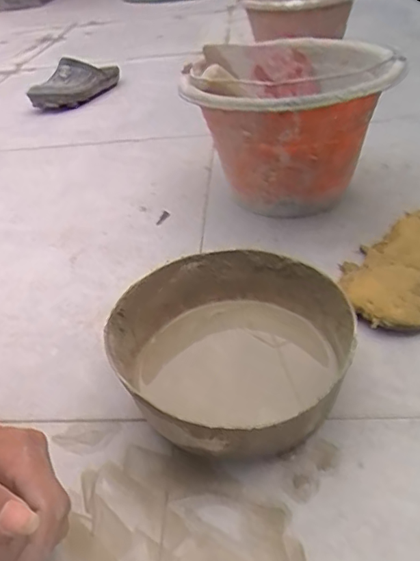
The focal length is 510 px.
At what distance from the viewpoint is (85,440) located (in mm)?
397

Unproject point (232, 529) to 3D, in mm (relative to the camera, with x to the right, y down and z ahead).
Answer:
(14, 160, 331)

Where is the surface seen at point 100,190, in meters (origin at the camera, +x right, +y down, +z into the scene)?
(-0.155, -0.128, 0.719)

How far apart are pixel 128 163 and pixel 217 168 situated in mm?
154

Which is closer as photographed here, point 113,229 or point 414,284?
point 414,284

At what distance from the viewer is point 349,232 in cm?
61.0

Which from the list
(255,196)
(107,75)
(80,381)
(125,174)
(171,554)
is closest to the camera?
(171,554)

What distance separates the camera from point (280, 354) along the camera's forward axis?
0.43m

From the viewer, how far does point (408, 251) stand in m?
0.49

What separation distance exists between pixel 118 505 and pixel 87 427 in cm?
7.5

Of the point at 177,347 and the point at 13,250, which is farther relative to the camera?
the point at 13,250

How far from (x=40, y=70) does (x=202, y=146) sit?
753 millimetres

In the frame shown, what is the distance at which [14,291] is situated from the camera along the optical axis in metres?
0.56

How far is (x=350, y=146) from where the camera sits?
56.7 centimetres

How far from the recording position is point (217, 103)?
20.27 inches

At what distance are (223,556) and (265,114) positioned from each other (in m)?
0.39

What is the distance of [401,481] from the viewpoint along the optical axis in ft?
1.13

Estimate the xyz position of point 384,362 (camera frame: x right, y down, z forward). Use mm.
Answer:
(147, 68, 431)

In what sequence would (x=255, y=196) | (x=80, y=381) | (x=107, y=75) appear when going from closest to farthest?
(x=80, y=381) < (x=255, y=196) < (x=107, y=75)

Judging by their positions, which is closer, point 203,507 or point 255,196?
point 203,507

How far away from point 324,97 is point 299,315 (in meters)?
0.21

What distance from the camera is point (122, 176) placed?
29.84 inches

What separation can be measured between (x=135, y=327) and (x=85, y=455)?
0.10m
